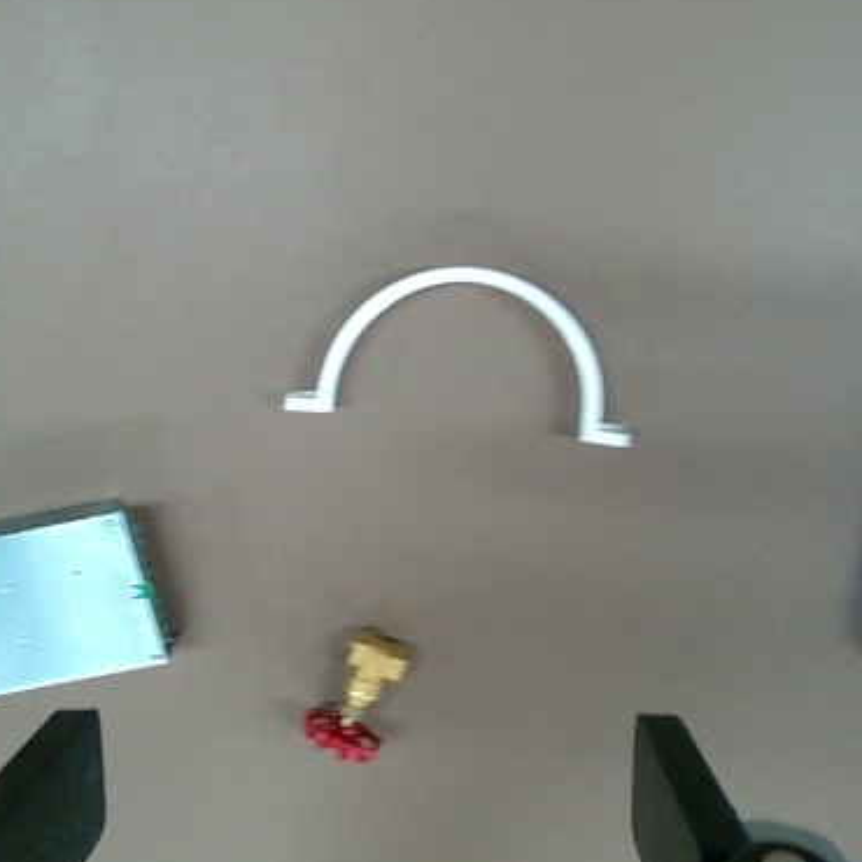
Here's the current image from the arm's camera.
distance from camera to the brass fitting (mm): 559
